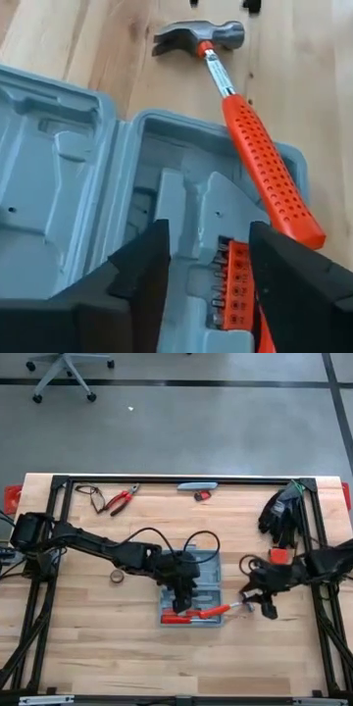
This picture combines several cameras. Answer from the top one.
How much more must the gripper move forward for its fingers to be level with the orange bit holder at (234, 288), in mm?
48 mm.
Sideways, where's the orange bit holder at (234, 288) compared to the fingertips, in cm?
Right: 2.0 cm.
